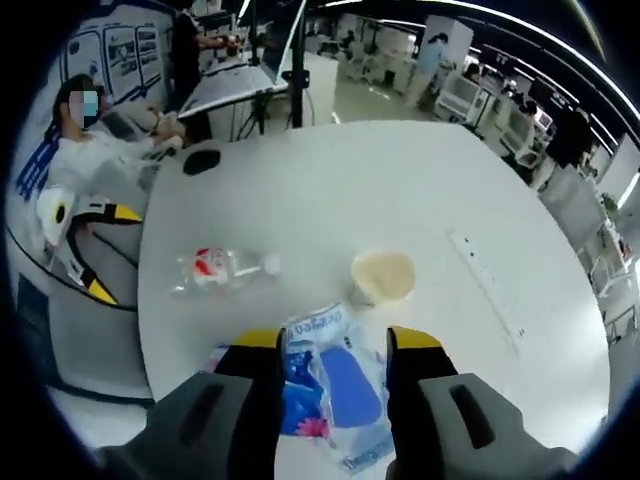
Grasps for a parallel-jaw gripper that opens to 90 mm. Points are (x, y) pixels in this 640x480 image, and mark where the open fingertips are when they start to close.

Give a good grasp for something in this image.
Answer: [[347, 264], [406, 306]]

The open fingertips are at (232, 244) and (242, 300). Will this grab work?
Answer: Yes

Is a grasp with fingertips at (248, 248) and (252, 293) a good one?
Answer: Yes

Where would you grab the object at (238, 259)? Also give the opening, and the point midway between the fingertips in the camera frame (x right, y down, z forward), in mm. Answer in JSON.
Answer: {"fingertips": [[223, 246], [225, 298]], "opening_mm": 81, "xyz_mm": [-149, 52, 262]}

